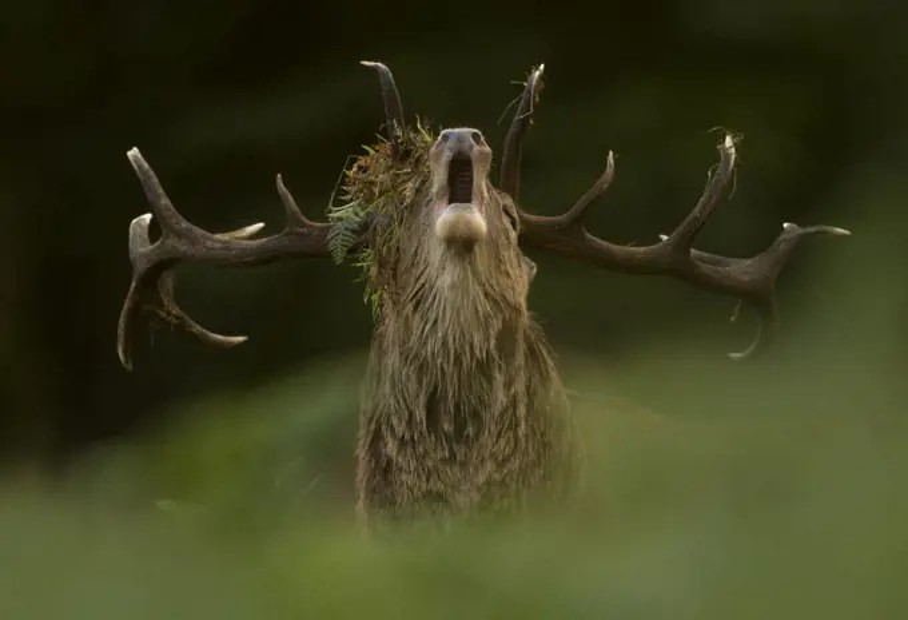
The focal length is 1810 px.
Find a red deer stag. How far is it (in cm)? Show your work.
Location: (454, 309)
Opposite edges: (134, 287), (775, 325)
Apparent span = √((775 - 134)² + (325 - 287)²) = 642 px
Physical span ≈ 85.0 cm
Depth = focal length × physical span / apparent span = 1810 × 85.0 / 642 = 239.6 cm
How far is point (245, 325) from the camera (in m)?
3.38
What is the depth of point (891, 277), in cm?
113.5
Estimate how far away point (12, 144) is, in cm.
314.5
